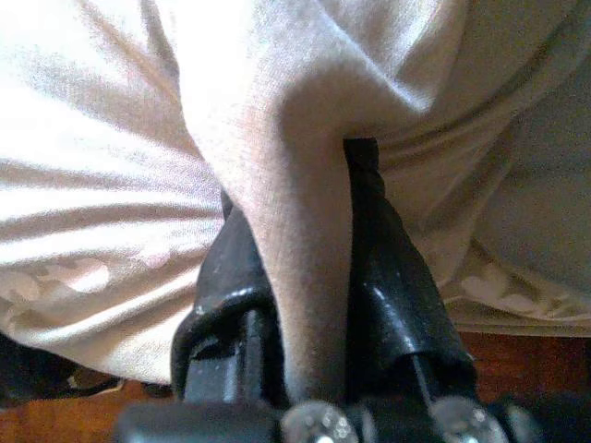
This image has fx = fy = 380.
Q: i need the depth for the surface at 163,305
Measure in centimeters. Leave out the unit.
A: 10.5
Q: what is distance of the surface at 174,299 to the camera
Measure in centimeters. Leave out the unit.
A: 10.4
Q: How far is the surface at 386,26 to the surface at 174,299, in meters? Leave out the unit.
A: 0.085
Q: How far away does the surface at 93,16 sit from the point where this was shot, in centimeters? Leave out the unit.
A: 7.8
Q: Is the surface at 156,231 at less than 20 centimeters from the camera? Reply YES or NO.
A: YES
